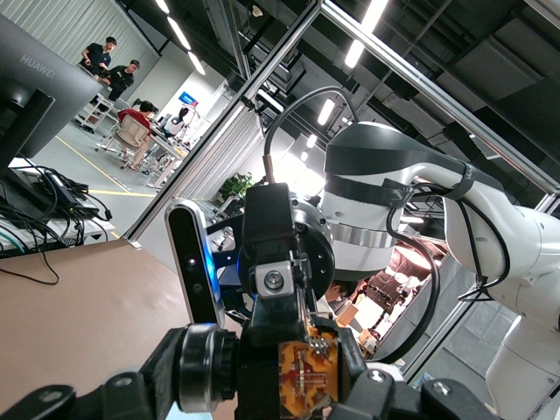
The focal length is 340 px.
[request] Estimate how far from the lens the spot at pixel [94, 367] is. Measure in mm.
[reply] about 650 mm
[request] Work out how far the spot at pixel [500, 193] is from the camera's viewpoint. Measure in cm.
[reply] about 44.0 cm
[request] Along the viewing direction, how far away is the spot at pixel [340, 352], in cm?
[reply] about 13.4 cm
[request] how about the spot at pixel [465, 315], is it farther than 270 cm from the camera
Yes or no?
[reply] no
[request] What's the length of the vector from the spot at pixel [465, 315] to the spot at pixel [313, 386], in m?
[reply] about 1.459 m
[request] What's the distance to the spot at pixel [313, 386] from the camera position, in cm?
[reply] about 12.8 cm
